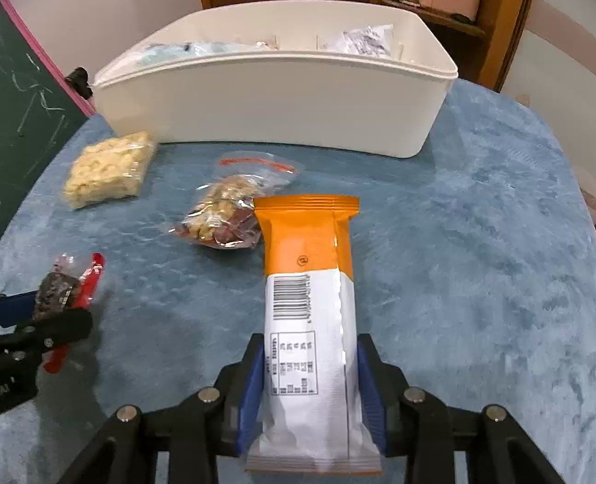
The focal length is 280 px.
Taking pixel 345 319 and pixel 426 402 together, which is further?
pixel 345 319

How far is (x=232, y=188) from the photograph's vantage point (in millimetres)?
163

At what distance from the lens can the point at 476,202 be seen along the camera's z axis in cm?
18.4

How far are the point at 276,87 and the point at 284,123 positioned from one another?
0.111 feet

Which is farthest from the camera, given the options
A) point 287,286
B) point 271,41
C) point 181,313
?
point 271,41

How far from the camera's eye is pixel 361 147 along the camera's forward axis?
0.208 m

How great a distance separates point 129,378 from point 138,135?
0.197m

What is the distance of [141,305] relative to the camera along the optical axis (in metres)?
0.153

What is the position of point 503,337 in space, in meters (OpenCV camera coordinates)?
(0.124, 0.055, 0.129)

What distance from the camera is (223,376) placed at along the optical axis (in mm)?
87

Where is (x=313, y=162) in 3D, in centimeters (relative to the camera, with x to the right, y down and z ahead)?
(1.2, -6.1, 20.9)

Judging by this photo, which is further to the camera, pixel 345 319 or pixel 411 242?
pixel 411 242

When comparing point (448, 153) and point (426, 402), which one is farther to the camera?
point (448, 153)

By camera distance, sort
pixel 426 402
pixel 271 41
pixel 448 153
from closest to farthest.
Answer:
pixel 426 402 < pixel 448 153 < pixel 271 41

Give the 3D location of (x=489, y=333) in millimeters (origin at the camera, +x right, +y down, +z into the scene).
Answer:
(113, 52, 132)

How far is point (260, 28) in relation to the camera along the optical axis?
0.315 metres

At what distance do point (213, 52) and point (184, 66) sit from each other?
38 millimetres

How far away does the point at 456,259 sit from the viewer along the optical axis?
16.0 cm

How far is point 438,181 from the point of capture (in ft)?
0.644

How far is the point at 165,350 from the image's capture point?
138mm

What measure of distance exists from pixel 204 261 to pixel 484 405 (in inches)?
7.34

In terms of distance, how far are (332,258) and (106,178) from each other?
19.2cm

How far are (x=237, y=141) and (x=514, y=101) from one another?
40.3 centimetres
